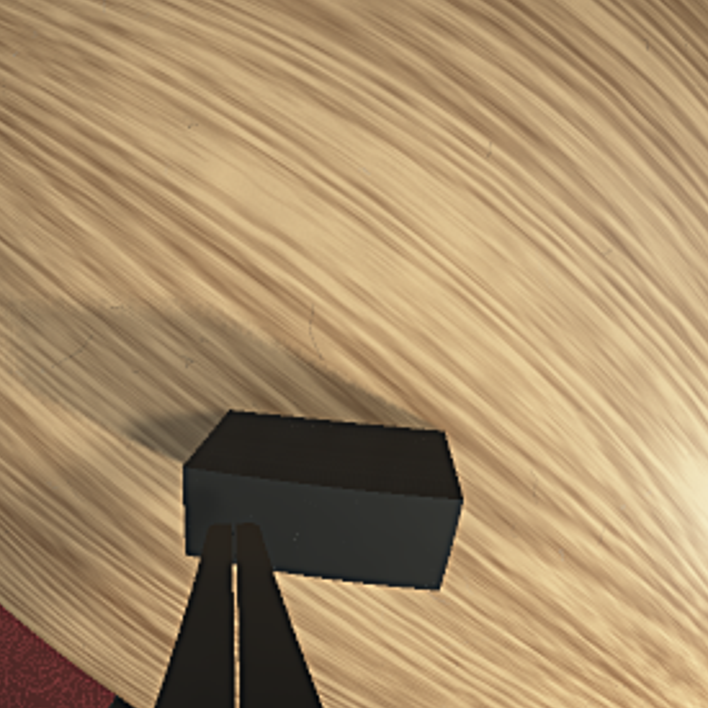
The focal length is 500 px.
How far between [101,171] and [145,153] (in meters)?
0.021

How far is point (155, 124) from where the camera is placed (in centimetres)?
17.1

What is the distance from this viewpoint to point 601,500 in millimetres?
199

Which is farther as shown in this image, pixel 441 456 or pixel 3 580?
pixel 3 580

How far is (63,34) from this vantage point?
160 millimetres

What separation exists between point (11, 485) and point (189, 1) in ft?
0.826

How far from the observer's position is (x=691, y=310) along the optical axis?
179 mm

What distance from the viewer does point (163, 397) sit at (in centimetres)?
19.8

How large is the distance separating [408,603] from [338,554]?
9.0 centimetres

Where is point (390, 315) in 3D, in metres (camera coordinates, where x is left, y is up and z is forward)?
(-0.013, 0.014, 0.185)

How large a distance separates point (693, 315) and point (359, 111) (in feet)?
0.510

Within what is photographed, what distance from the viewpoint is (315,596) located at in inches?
8.58

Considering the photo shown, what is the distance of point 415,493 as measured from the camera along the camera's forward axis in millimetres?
146

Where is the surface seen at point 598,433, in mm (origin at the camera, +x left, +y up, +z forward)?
(-103, -31, 192)

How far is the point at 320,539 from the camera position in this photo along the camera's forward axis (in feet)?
0.489

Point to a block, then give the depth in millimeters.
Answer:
(328,498), 145 millimeters

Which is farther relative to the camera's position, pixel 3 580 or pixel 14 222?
pixel 3 580
